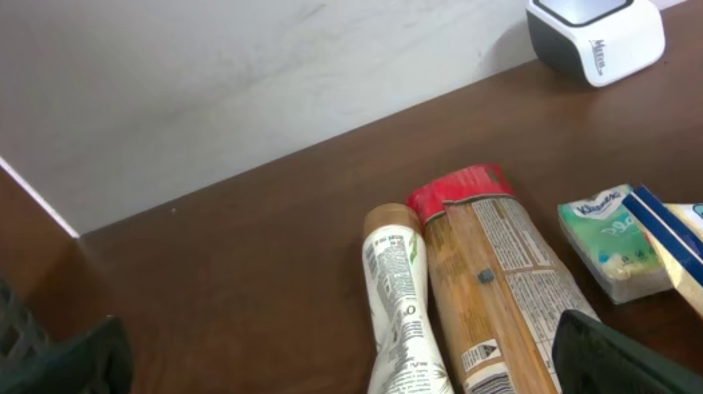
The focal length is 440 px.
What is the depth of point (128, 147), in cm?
64.4
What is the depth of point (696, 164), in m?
0.316
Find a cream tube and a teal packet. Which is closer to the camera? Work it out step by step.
Cream tube: pixel (410, 391), depth ~ 21.6 cm
Teal packet: pixel (600, 229), depth ~ 26.9 cm
Depths: 21.6 < 26.9
Answer: cream tube
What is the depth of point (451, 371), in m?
0.258
